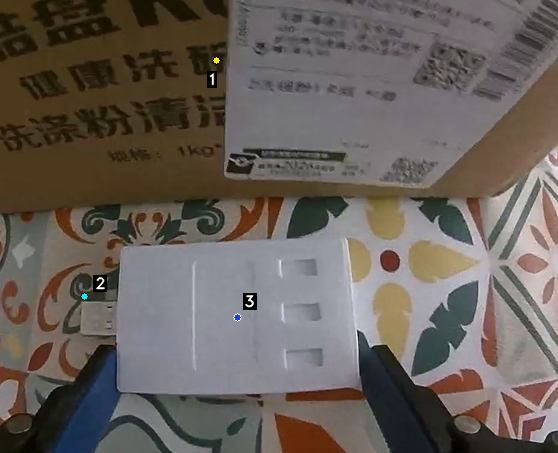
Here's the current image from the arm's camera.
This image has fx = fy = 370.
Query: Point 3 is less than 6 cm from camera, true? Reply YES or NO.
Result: NO
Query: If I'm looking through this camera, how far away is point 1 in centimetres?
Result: I'd estimate 7.0 cm.
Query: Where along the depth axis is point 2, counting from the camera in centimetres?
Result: It's roughly 12.4 cm from the lens.
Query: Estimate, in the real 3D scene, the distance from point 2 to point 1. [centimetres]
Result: My estimate is 10.2 cm.
